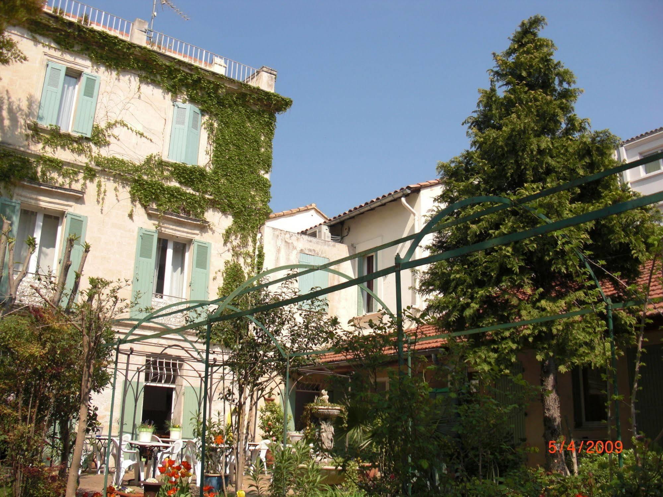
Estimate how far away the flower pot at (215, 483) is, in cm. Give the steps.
Edges: (203, 482), (229, 482)
Physical size ≈ 34.3 cm
Size in pixels = 229 - 203 = 26 px
Focal length ≈ 610 px
Depth = focal length × physical size / size in pixels = 610 × 34.3 / 26 = 804.7 cm
